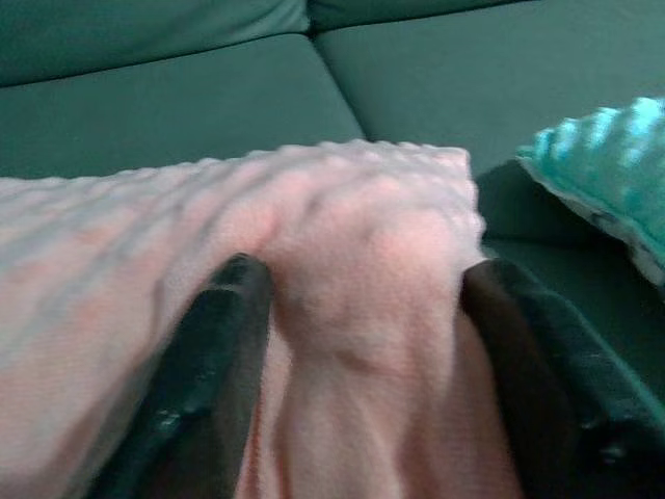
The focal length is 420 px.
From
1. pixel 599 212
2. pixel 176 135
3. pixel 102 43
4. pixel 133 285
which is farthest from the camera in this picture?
pixel 102 43

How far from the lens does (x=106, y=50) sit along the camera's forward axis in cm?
38.9

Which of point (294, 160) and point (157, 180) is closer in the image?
point (294, 160)

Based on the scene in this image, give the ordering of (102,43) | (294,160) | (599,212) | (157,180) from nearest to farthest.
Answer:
(294,160) < (157,180) < (599,212) < (102,43)

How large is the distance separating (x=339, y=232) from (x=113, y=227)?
0.264 ft

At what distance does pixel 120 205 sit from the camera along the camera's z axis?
149 millimetres

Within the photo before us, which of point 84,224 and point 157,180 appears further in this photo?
point 157,180

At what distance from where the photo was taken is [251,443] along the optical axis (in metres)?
0.09

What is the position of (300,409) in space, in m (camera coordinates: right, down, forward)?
(-0.007, 0.033, 0.085)

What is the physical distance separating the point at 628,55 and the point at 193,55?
0.42 meters

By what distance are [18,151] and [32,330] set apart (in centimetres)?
29.2

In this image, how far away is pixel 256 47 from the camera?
0.42 metres

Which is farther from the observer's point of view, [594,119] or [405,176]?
[594,119]

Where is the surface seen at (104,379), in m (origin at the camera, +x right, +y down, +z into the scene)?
(-0.050, 0.030, 0.091)

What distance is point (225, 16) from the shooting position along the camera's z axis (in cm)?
41.7

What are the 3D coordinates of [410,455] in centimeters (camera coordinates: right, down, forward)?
(1.4, 3.7, 7.4)

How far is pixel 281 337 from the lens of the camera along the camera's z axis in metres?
0.10

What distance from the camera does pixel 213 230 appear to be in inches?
4.46

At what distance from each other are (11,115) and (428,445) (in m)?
0.41

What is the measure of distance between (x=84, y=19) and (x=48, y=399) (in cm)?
39.7

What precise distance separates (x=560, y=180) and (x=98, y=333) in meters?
0.27

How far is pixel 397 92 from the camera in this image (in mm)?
377

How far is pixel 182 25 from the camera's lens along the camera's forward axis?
0.40 m
